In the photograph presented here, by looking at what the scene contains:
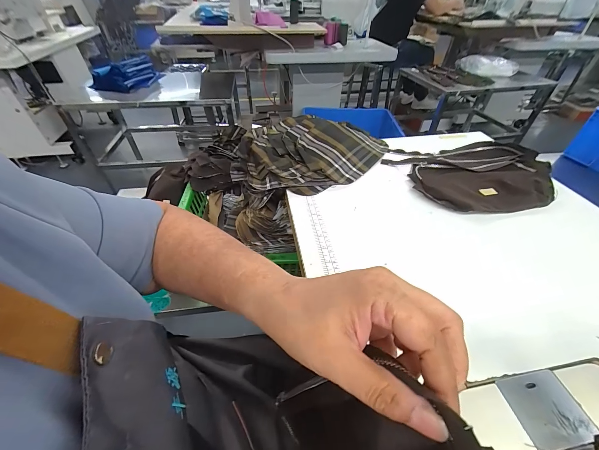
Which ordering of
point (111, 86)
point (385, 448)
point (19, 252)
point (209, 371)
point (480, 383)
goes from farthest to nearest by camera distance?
point (111, 86) > point (209, 371) > point (480, 383) > point (19, 252) > point (385, 448)

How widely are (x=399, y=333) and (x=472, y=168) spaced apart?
528 mm

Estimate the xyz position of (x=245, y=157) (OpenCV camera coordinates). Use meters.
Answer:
(-0.113, -0.141, 0.537)

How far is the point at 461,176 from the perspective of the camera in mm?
502

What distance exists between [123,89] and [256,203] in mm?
1307

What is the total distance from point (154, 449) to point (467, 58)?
2.40 m

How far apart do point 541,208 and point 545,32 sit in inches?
96.23

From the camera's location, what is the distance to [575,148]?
109.4cm

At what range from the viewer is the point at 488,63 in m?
1.72

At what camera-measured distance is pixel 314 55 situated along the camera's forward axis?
1.42 metres

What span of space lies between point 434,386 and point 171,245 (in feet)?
0.82

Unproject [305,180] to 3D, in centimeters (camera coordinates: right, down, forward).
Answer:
(1.1, -8.2, 47.7)

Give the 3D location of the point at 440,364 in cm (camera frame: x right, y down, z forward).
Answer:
(7.2, 7.2, 13.2)

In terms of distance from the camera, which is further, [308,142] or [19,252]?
[308,142]

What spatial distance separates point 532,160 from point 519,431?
1.643ft

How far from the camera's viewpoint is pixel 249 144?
0.54m

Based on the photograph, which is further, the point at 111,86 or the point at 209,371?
the point at 111,86

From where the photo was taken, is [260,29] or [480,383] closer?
[480,383]

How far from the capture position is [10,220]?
157mm

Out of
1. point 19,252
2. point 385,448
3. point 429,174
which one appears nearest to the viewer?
point 385,448

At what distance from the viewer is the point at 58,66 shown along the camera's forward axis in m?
1.63

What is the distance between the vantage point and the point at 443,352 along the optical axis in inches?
5.23

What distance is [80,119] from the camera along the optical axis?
2112 mm
